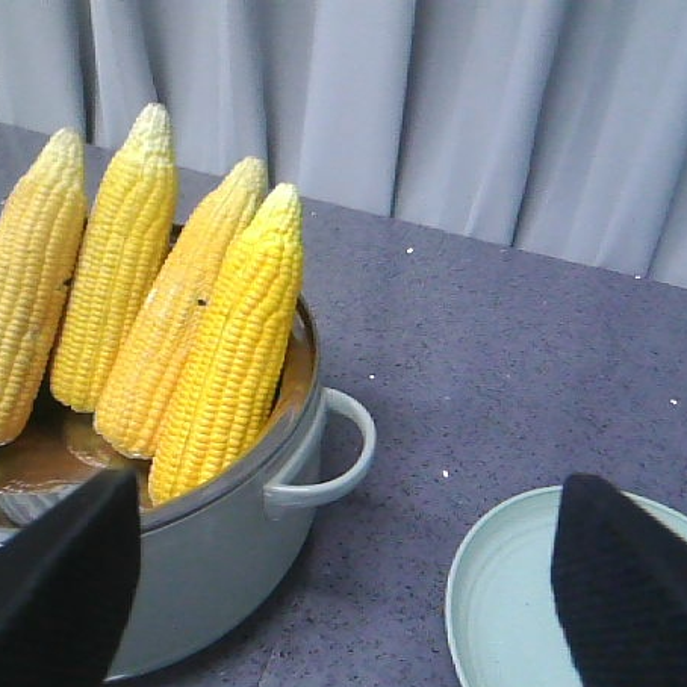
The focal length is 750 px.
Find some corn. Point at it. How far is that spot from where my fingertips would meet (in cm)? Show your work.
Where the fingertips would meet: pixel (354, 529), depth ≈ 12.0 cm
Corn: pixel (130, 220), depth ≈ 42.1 cm
Ahead = object depth - fingertip depth = 42.1 - 12.0 = 30.1 cm
Right of the fingertips ≈ -12.5 cm
Down from the fingertips ≈ -9.8 cm
Distance = √(ahead² + right² + down²) = √(30.1² + (-12.5)² + (-9.8)²) = 34.0 cm
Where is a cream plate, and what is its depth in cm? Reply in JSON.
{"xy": [510, 651], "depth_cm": 41.8}
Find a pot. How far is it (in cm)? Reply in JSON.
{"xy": [221, 544], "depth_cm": 33.8}
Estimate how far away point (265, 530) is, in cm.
36.3
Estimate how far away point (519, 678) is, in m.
0.407
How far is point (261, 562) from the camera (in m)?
0.377
